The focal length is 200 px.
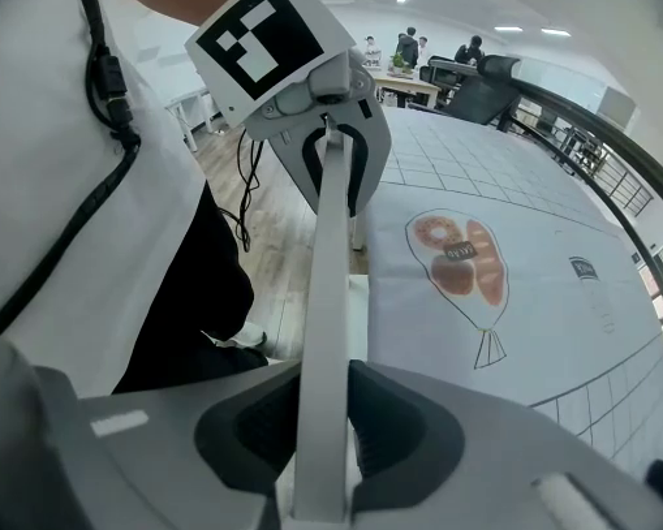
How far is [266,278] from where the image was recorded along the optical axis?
109.7 centimetres

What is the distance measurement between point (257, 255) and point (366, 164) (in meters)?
1.136

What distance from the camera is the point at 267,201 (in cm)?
149.5

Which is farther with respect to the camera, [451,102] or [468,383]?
[451,102]

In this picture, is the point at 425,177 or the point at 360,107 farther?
the point at 425,177

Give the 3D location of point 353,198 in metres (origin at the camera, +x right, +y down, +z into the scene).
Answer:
(0.022, -0.066, 0.190)

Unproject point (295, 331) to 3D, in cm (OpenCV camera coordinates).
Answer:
(-18.2, 33.1, 94.2)

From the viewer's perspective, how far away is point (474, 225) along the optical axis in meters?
0.235

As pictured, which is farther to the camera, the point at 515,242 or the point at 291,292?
the point at 291,292

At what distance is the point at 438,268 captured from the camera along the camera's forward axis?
0.198m

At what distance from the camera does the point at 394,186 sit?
0.931ft

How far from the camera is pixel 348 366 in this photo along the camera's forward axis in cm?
9.1

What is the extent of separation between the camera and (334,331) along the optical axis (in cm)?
9.4

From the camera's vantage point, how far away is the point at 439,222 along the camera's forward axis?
0.239m

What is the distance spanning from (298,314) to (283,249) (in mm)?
440

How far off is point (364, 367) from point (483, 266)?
0.665 ft

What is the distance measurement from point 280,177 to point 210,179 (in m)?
0.812

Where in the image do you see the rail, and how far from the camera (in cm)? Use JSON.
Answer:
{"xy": [331, 266], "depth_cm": 11.1}
